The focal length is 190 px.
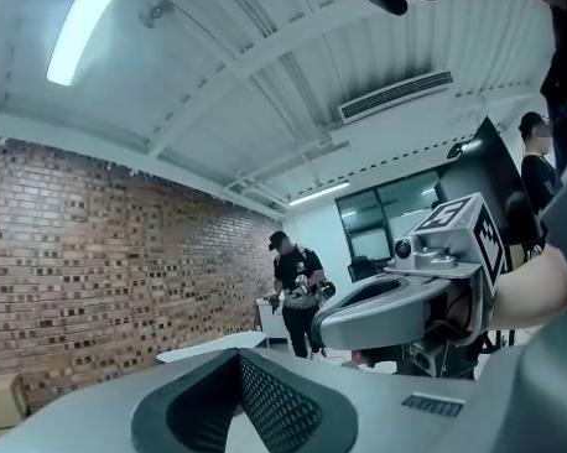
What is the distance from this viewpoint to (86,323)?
74.4cm

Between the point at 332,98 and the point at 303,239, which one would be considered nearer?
the point at 332,98

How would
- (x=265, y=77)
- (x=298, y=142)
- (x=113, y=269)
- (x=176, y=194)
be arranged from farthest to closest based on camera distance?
(x=298, y=142) > (x=176, y=194) > (x=265, y=77) > (x=113, y=269)

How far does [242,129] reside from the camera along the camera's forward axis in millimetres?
2166

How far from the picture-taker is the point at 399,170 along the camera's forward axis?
3.928 m

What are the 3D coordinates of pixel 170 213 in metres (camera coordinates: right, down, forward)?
(-1.239, -0.171, 1.828)

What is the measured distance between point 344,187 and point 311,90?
267.1 centimetres

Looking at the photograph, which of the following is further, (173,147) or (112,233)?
(173,147)

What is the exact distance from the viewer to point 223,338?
1885 millimetres

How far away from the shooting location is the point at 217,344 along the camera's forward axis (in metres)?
1.610

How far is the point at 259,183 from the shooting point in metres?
3.112

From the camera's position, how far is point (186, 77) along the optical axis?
1301 mm

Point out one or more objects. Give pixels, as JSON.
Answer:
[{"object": "brick wall", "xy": [32, 261]}, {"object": "person", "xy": [296, 287]}]

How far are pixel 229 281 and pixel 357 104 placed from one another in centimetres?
270.5

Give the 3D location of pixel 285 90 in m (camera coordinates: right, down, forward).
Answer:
(0.080, -1.426, 1.809)

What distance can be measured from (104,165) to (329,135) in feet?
8.632

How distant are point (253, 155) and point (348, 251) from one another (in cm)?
279.3

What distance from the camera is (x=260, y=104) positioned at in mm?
1889
